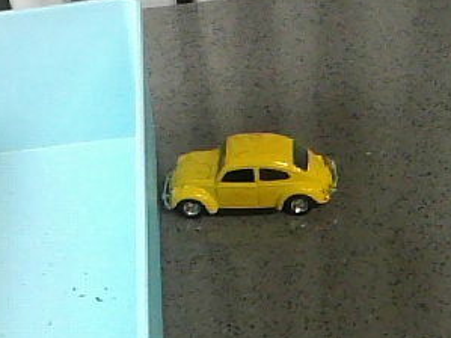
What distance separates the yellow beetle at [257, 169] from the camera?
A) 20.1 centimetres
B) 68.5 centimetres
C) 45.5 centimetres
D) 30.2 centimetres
C
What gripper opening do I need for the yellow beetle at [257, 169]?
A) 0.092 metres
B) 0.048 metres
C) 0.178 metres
B
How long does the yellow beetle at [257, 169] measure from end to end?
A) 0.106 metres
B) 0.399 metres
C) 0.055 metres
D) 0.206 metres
A
